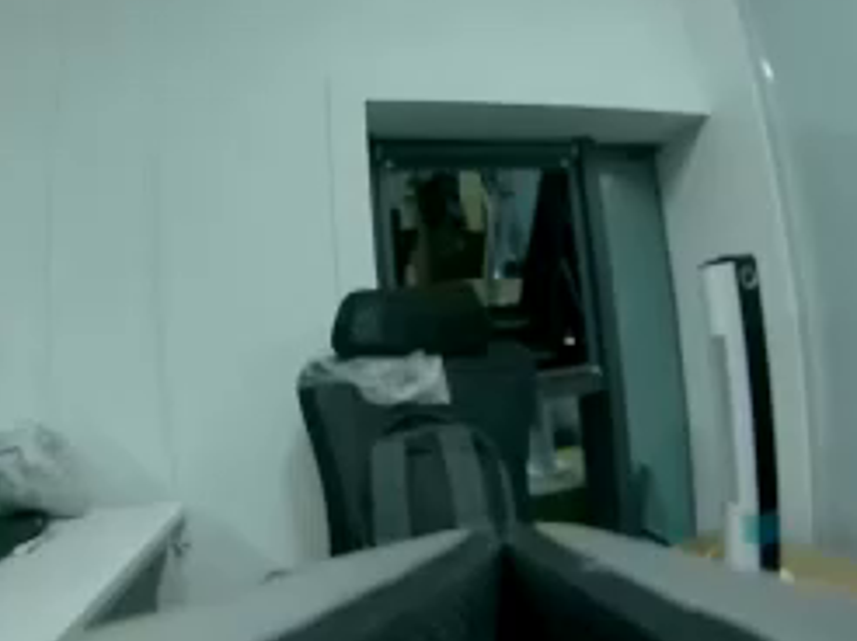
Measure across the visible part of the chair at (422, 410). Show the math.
True span ≈ 49.0 cm
Endpoints: (307, 428), (534, 393)
Apparent span = √((534 − 307)² + (428 − 393)²) = 230 px
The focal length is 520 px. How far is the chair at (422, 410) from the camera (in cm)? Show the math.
Depth = focal length × true span ÷ apparent span = 520 × 49.0 ÷ 230 = 110.8 cm
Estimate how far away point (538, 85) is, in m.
1.50
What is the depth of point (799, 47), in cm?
130.7
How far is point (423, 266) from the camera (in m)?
1.79
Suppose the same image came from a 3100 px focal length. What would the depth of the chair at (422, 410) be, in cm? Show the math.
Depth = focal length × true span ÷ apparent span = 3100 × 49.0 ÷ 230 = 660.4 cm
